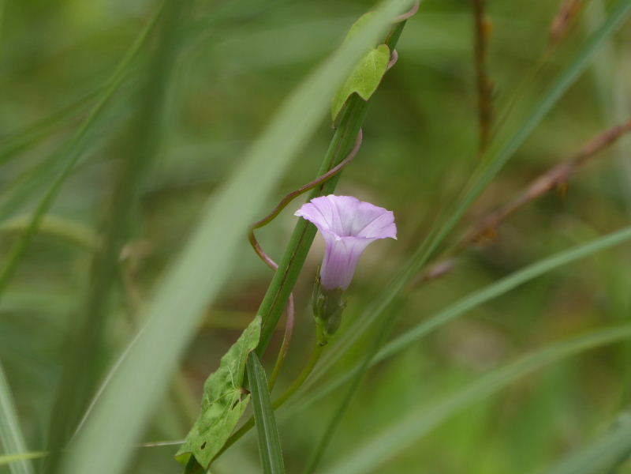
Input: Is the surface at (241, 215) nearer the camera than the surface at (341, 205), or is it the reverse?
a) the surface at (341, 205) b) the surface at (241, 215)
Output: b) the surface at (241, 215)
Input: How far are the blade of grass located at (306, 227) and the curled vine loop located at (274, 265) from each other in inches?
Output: 0.7 inches.
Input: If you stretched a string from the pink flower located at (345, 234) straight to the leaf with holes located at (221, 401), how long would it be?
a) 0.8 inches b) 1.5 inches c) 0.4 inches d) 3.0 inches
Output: b) 1.5 inches
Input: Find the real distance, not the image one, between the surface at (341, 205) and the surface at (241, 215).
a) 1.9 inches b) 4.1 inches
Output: a) 1.9 inches
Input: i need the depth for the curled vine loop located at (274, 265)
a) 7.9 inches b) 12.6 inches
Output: a) 7.9 inches
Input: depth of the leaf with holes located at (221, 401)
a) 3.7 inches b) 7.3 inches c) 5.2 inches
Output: b) 7.3 inches
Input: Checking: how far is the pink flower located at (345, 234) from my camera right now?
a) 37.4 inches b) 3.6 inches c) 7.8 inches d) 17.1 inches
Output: c) 7.8 inches
